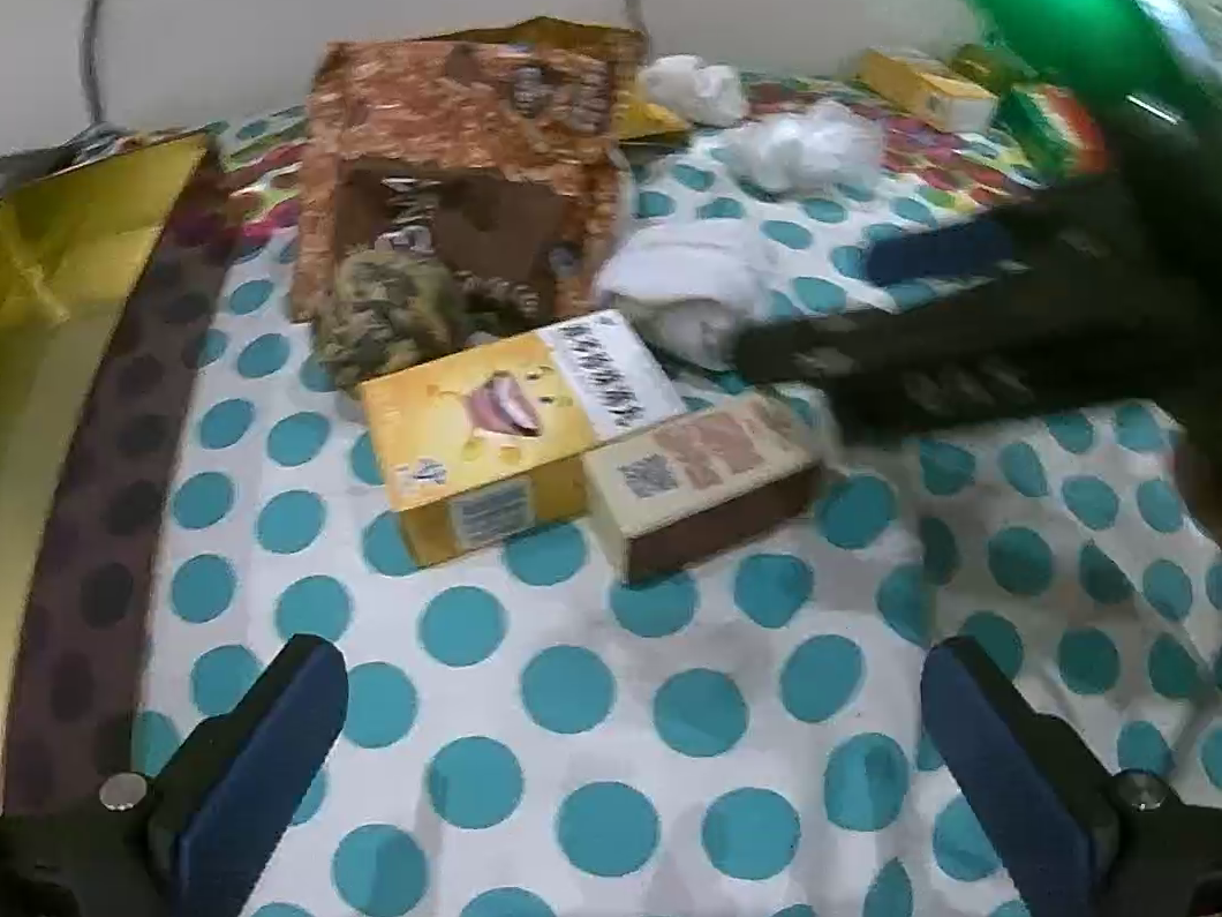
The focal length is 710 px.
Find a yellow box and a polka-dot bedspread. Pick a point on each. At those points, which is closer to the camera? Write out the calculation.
Yellow box: pixel (506, 441), depth ≈ 18.9 cm
Polka-dot bedspread: pixel (598, 798), depth ≈ 15.3 cm
Depths: 15.3 < 18.9
Closer: polka-dot bedspread
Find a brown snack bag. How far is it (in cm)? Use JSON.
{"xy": [460, 187], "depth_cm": 23.9}
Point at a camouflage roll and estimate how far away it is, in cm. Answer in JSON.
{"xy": [391, 314], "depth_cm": 20.4}
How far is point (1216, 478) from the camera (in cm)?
12.2
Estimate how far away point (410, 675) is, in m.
0.172
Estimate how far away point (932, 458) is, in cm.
22.5
